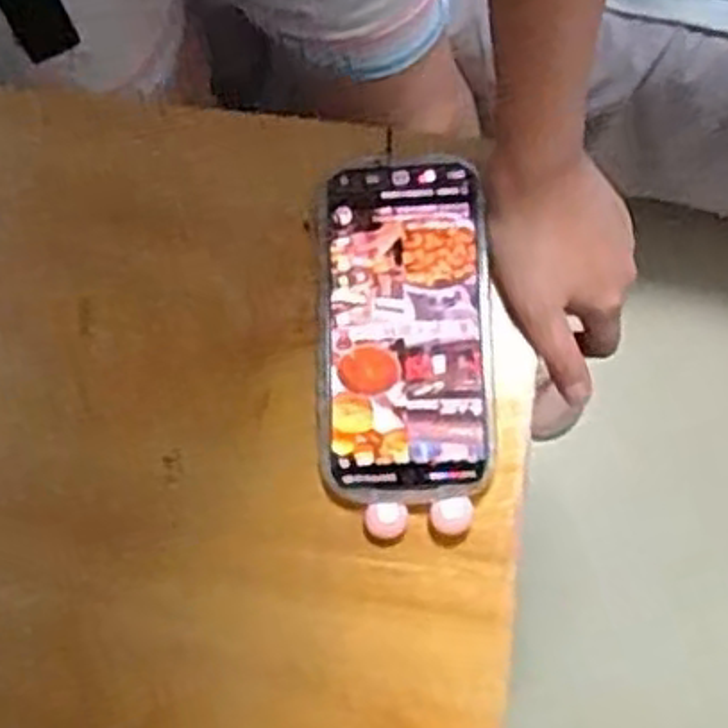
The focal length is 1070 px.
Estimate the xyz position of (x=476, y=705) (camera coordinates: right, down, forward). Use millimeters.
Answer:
(52, 156, 486)

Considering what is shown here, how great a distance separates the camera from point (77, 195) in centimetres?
55.9

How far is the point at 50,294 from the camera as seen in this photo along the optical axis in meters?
0.552

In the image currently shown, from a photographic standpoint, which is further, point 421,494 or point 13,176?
point 13,176

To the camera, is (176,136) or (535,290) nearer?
(535,290)

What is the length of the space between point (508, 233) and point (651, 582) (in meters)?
1.017

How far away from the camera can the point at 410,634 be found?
49.3 cm

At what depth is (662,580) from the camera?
1.409 meters

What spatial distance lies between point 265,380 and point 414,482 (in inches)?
3.63

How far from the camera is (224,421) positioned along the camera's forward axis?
530 millimetres

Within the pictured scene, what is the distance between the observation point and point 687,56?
92.1cm

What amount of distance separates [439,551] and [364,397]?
0.264 feet

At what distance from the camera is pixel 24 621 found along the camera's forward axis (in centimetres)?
53.0

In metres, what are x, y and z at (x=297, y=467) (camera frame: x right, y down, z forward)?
(-0.032, 0.050, 0.517)

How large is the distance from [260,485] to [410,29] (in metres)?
0.376

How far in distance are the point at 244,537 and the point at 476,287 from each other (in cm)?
16.5

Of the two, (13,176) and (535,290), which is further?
(13,176)

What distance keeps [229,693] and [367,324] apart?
0.186 m

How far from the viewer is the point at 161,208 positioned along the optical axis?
1.815 feet

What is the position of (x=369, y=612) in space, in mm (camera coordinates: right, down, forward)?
(3, 116, 499)

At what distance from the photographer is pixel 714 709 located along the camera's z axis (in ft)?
4.416
